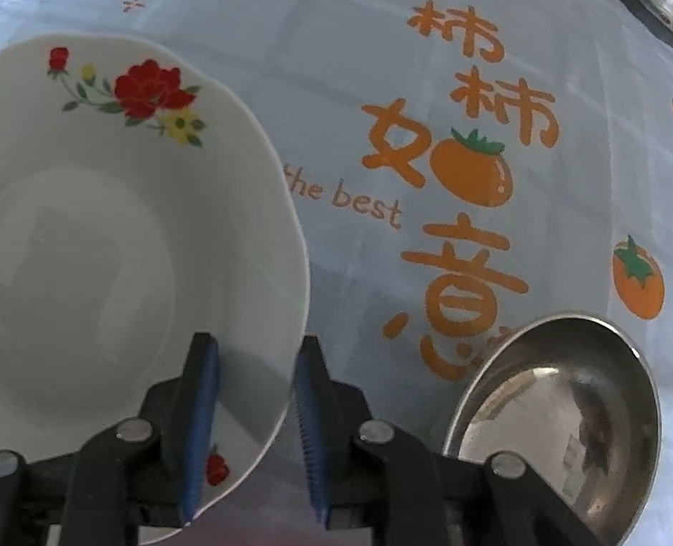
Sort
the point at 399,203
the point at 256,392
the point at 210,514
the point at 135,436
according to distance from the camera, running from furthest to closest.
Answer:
the point at 399,203
the point at 210,514
the point at 256,392
the point at 135,436

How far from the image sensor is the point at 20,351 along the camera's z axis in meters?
0.129

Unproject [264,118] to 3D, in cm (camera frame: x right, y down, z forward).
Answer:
(-4.1, -9.1, 24.7)

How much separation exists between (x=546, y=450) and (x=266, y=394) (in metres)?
0.167

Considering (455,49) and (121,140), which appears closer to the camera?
(121,140)

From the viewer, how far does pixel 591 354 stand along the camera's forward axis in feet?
0.603

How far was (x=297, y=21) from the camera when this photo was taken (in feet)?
0.908

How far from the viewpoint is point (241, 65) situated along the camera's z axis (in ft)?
0.844

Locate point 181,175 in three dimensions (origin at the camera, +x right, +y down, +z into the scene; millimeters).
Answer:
(-48, -31, 129)

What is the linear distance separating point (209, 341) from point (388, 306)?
0.128 meters

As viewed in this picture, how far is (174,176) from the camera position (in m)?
0.130

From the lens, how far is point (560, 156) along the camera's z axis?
10.86 inches

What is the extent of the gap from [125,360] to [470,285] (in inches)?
7.00

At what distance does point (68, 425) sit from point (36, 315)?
0.042 m

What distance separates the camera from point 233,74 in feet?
0.833

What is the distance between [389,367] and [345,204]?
0.294 ft

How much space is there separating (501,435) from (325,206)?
150 millimetres

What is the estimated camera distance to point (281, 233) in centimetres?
11.7

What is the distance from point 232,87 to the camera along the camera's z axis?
9.86 inches

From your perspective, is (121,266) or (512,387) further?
(512,387)

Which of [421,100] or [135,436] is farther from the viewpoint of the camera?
[421,100]

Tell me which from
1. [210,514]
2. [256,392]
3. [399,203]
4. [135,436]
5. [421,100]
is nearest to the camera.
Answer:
[135,436]

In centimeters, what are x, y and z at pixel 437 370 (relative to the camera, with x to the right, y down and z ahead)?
(5.3, 5.0, 21.9)
